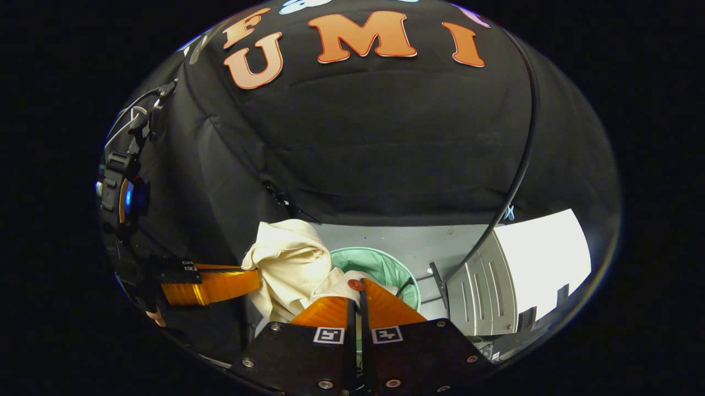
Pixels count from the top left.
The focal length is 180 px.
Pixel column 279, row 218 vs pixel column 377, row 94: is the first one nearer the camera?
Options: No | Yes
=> No
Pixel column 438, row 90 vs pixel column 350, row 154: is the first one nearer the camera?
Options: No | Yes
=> Yes
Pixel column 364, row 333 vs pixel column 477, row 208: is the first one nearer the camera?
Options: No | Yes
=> Yes
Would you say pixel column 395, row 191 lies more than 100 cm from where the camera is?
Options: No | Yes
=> No
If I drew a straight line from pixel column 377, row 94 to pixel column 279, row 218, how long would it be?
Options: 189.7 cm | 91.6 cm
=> 91.6 cm
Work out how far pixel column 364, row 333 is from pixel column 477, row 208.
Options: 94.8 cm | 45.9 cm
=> 94.8 cm
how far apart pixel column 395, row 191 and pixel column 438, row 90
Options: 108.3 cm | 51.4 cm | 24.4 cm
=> 51.4 cm
